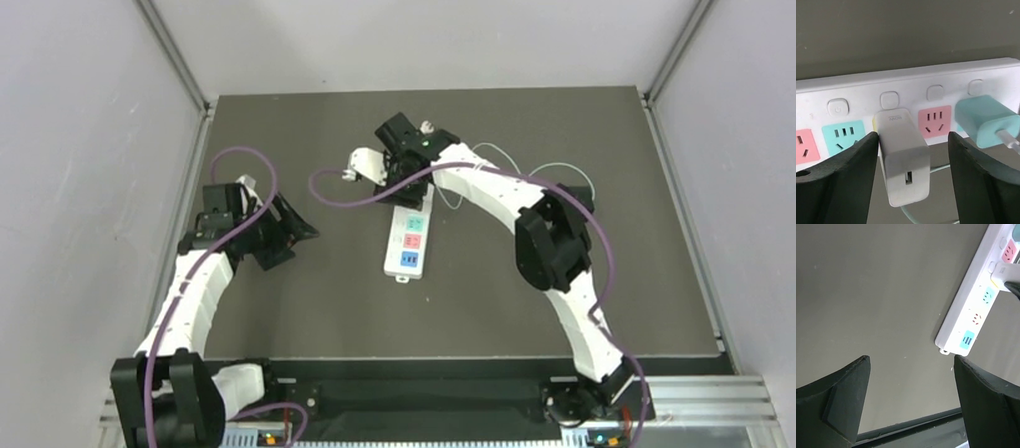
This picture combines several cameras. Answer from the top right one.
<question>Give the 3D distance separating the white power strip seen at (858, 90) and the plain white square block seen at (903, 157). Reply in plain English.</question>
<answer>The segment joining the white power strip seen at (858, 90) and the plain white square block seen at (903, 157) has a length of 6.8 cm.</answer>
<question>distance from camera to the plain white square block seen at (903, 157)? Reply in plain English.</question>
<answer>From the look of it, the plain white square block seen at (903, 157) is 12.8 cm from the camera.</answer>
<question>Let's figure out how wide the plain white square block seen at (903, 157) is. Reply in plain English.</question>
<answer>Width-wise, the plain white square block seen at (903, 157) comes in at 3.2 cm.</answer>
<question>Estimate depth: the teal-green plug seen at (987, 121). Reply in plain English.</question>
<answer>Looking through the camera, the teal-green plug seen at (987, 121) is about 15.8 cm away.</answer>
<question>Can u tell how long the plain white square block seen at (903, 157) is
Reply in plain English.</question>
<answer>A ruler laid along the plain white square block seen at (903, 157) would read about 7.5 cm.</answer>
<question>What's the depth of the white power strip seen at (858, 90) in this frame? Reply in plain English.</question>
<answer>Relative to the camera, the white power strip seen at (858, 90) sits at a depth of 15.8 cm.</answer>
